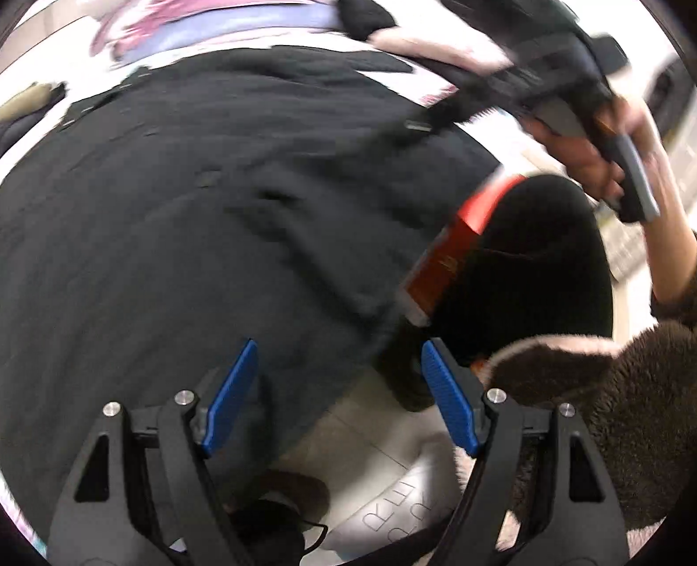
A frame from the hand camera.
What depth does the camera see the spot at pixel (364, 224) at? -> The distance from the camera to the spot at pixel (364, 224) is 21.2 cm.
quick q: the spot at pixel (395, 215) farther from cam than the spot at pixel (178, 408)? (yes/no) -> Yes
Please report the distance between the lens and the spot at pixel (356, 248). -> The estimated depth of the spot at pixel (356, 248) from the camera is 20.2 cm.
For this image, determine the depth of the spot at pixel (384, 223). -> The camera depth at the spot at pixel (384, 223) is 21.9 cm.
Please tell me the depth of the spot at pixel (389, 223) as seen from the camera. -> In camera coordinates, the spot at pixel (389, 223) has a depth of 22.0 cm.
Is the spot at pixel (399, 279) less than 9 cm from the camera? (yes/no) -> No
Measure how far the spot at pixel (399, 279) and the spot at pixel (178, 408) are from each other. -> The distance separating the spot at pixel (399, 279) and the spot at pixel (178, 408) is roughly 16.8 cm.
